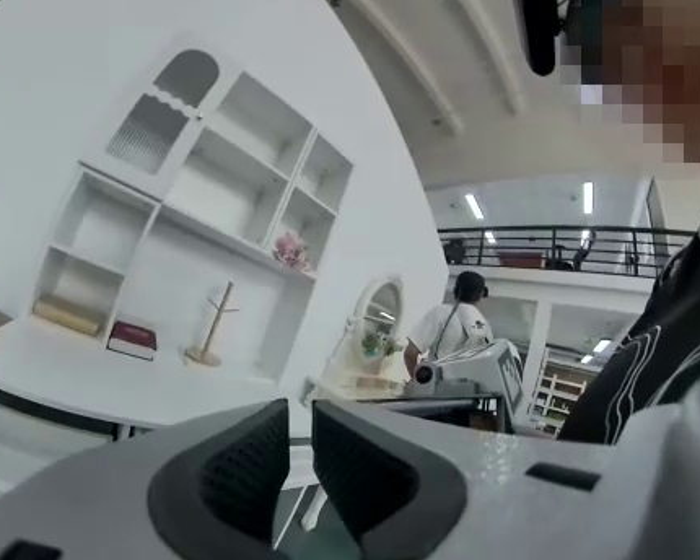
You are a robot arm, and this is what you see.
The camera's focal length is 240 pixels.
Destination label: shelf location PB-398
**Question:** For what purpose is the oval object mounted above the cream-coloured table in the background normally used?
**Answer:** It is a mirror, which is normally used for viewing one's own reflection.

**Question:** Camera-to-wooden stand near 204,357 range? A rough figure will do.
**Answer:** The range from the camera to the wooden stand near 204,357 is 85 cm.

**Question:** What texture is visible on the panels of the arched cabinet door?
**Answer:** The panels have a ribbed texture of fine vertical lines.

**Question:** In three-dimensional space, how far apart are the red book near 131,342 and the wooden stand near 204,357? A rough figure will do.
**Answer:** The wooden stand near 204,357 lies at a distance from the red book near 131,342 of about 32 cm.

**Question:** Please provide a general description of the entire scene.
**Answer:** The photo shows a bright indoor space, seen at a tilt, with a white desk and shelving unit on the left and the dark jaws of a gripper in the foreground. A person in a white top stands in the background near a vanity table, below an upper level with a black railing. Part of another person in dark clothing is visible at the right edge.

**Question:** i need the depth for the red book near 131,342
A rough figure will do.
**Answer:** From where the picture was taken, the red book near 131,342 is about 56 cm away.

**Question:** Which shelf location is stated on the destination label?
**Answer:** The stated shelf location is PB-398.

